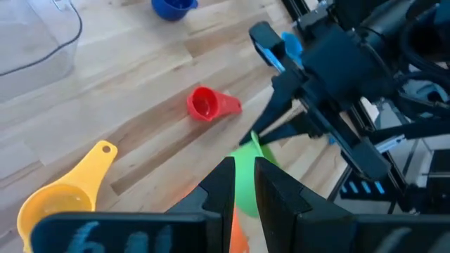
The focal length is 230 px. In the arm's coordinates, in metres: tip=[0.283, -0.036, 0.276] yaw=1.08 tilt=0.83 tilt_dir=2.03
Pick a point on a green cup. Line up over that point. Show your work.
Green cup: at (250, 151)
Going straight down, the gripper lands at: (131, 188)
Gap right in the picture ≈ 0.069 m
Gap up in the picture ≈ 0.029 m
Picture right, in the arm's axes = (cos(yaw), sin(yaw)) = (cos(1.08), sin(1.08)) = (0.471, 0.882)
Picture up, in the arm's axes = (-sin(yaw), cos(yaw)) = (-0.882, 0.471)
Move = gap right × picture right + gap up × picture up = 0.069 × (0.471, 0.882) + 0.029 × (-0.882, 0.471) = (0.007, 0.075) m
New position = tip + move = (0.283, -0.036) + (0.007, 0.075) = (0.290, 0.039) m
Length of the move = √(0.007² + 0.075²) = 0.075 m
Lined up before moving (within 0.02 m)? 0.075 ≥ 0.02, so no
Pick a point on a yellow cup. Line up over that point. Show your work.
Yellow cup: at (67, 195)
Going straight down, the gripper lands at: (131, 188)
Gap right in the picture ≈ -0.079 m
Gap up in the picture ≈ -0.012 m
Picture right, in the arm's axes = (cos(yaw), sin(yaw)) = (cos(1.08), sin(1.08)) = (0.471, 0.882)
Picture up, in the arm's axes = (-sin(yaw), cos(yaw)) = (-0.882, 0.471)
Move = gap right × picture right + gap up × picture up = -0.079 × (0.471, 0.882) + (-0.012) × (-0.882, 0.471) = (-0.027, -0.075) m
New position = tip + move = (0.283, -0.036) + (-0.027, -0.075) = (0.256, -0.111) m
Length of the move = √((-0.027)² + (-0.075)²) = 0.080 m
Lined up before moving (within 0.02 m)? 0.080 ≥ 0.02, so no
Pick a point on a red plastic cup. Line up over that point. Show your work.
Red plastic cup: at (211, 105)
Going straight down, the gripper lands at: (131, 188)
Gap right in the picture ≈ 0.123 m
Gap up in the picture ≈ 0.155 m
Picture right, in the arm's axes = (cos(yaw), sin(yaw)) = (cos(1.08), sin(1.08)) = (0.471, 0.882)
Picture up, in the arm's axes = (-sin(yaw), cos(yaw)) = (-0.882, 0.471)
Move = gap right × picture right + gap up × picture up = 0.123 × (0.471, 0.882) + 0.155 × (-0.882, 0.471) = (-0.079, 0.181) m
New position = tip + move = (0.283, -0.036) + (-0.079, 0.181) = (0.204, 0.145) m
Length of the move = √((-0.079)² + 0.181²) = 0.197 m
Lined up before moving (within 0.02 m)? 0.197 ≥ 0.02, so no
